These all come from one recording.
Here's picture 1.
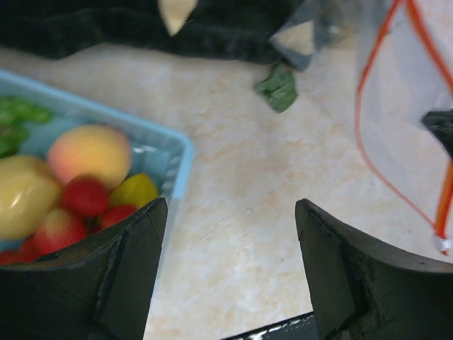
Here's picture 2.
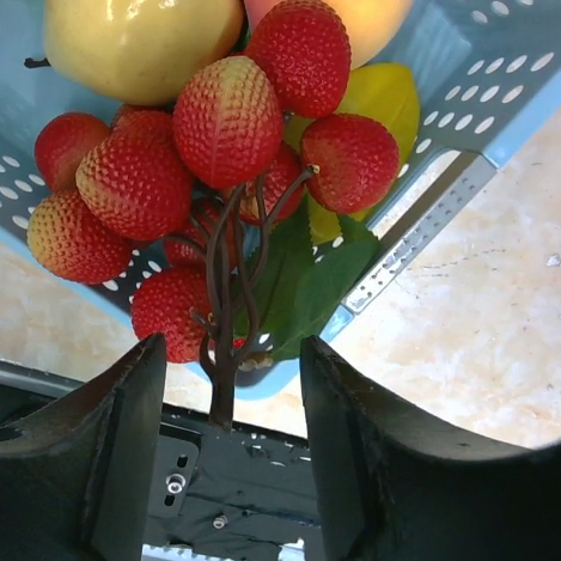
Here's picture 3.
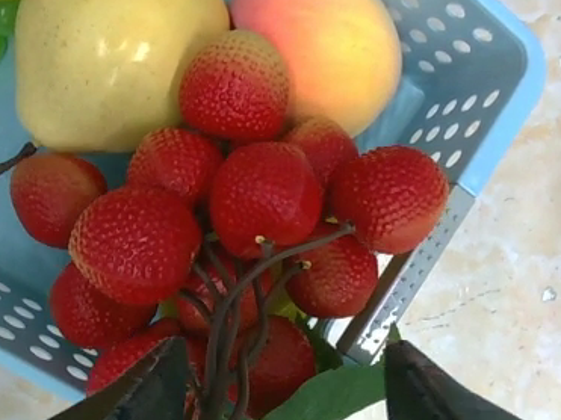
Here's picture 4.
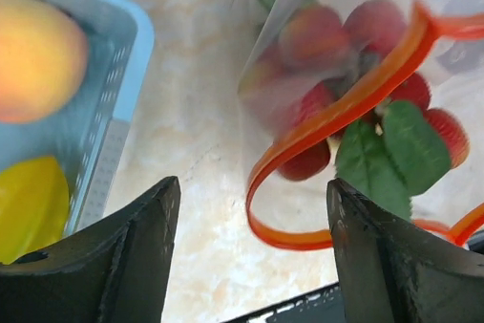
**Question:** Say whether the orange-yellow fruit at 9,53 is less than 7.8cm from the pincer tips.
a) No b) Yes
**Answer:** a

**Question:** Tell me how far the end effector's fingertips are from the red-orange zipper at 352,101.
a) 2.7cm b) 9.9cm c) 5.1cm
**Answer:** c

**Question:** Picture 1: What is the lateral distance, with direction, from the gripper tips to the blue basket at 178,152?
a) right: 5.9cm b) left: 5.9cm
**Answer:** b

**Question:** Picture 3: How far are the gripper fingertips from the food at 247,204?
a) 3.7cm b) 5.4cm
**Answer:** b

